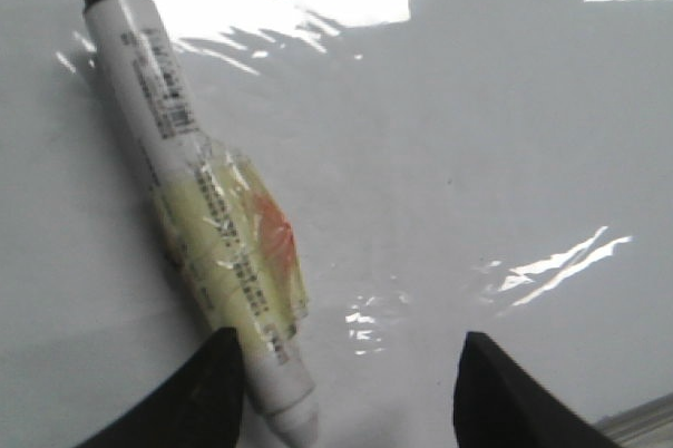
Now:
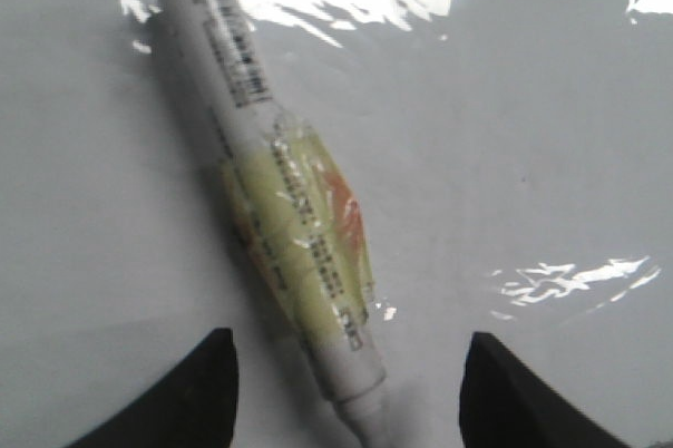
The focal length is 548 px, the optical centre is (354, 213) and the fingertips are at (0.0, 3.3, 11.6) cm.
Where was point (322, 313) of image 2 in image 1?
[247, 330]
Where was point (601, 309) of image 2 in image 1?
[536, 298]
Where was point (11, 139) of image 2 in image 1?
out of view
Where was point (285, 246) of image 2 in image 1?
[210, 268]
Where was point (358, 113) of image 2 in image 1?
[283, 136]
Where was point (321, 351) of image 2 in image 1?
[248, 367]
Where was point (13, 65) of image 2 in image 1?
out of view
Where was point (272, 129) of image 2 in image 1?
[197, 158]
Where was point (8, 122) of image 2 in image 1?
out of view
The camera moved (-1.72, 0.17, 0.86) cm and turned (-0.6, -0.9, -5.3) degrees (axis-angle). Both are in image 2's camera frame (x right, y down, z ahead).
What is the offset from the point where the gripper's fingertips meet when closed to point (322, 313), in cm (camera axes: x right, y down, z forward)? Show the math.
In image 1: (247, 330)
Lens distortion: small
Corrected for the turn = (247, 330) rotated by (0.6, 0.9, 5.3) degrees = (246, 314)
Disparity in x = 246 - 322 = -76 px
Pixels from centre = 246 - 354 = -108 px
Depth = (focal length * move right - pixels from centre * move ahead) / disparity = (548 * (-1.72) - (-108) * 0.86) / (-76) = (-942.56 - (-92.88)) / (-76) = -849.68 / (-76) = 11.2 cm
Right of the camera = (x - centre x) * depth / focal length = (322 - 354) * 11.2 / 548 = -0.7 cm
Down from the camera = (y - centre y) * depth / focal length = (313 - 213) * 11.2 / 548 = 2.0 cm
From the fingertips = (right, down, depth) - fingertips = (-0.7, 2.0, 11.2) - (0.0, 3.3, 11.6) = (-0.7, -1.3, -0.4) cm
Between the fingers? maybe
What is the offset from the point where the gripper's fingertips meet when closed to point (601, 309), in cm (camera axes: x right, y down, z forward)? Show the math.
In image 1: (536, 298)
Lens distortion: small
Corrected for the turn = (536, 298) rotated by (0.6, 0.9, 5.3) degrees = (537, 309)
Disparity in x = 537 - 601 = -64 px
Pixels from centre = 537 - 354 = 183 px
Depth = (focal length * move right - pixels from centre * move ahead) / disparity = (548 * (-1.72) - 183 * 0.86) / (-64) = (-942.56 - 157.38) / (-64) = -1099.94 / (-64) = 17.2 cm
Right of the camera = (x - centre x) * depth / focal length = (601 - 354) * 17.2 / 548 = 7.8 cm
Down from the camera = (y - centre y) * depth / focal length = (309 - 213) * 17.2 / 548 = 3.0 cm
From the fingertips = (right, down, depth) - fingertips = (7.8, 3.0, 17.2) - (0.0, 3.3, 11.6) = (7.8, -0.3, 5.6) cm
Between the fingers? no
